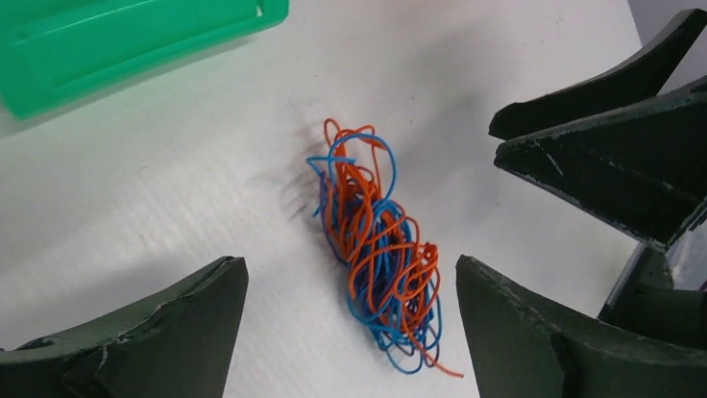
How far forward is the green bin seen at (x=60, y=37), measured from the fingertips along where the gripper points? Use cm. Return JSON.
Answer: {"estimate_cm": 4.9}
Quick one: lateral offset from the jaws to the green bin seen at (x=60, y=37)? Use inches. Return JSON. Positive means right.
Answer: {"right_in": -3.7}
